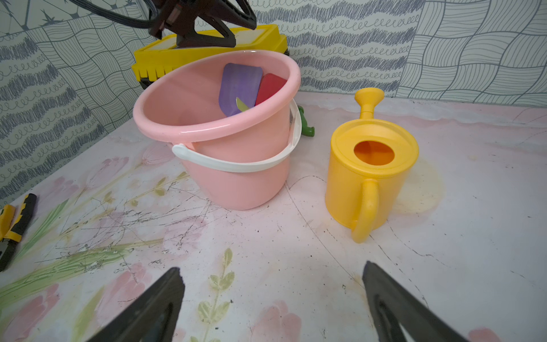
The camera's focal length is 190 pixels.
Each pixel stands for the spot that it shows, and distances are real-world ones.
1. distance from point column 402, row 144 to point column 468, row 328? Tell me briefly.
That's roughly 190mm.
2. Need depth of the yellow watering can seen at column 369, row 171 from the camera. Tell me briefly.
It's 202mm away.
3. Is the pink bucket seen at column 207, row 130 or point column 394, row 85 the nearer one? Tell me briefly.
It's the pink bucket seen at column 207, row 130.
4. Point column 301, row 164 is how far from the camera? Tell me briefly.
Estimated at 386mm.
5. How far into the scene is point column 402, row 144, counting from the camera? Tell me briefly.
It's roughly 218mm from the lens.
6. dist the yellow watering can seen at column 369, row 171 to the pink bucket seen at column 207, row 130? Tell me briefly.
It's about 170mm.
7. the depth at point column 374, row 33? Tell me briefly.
Depth: 459mm.
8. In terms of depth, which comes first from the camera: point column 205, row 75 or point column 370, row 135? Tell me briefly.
That would be point column 370, row 135.
